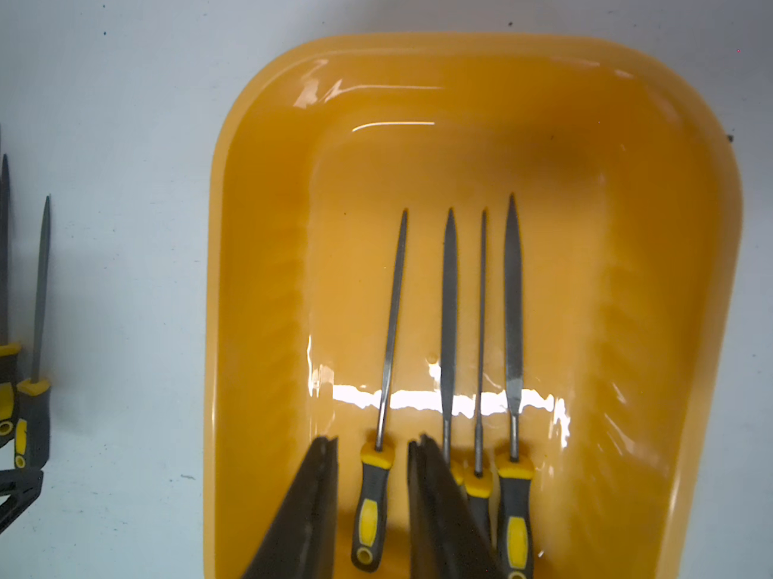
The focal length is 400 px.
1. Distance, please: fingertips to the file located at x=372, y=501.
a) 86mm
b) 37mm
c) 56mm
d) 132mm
d
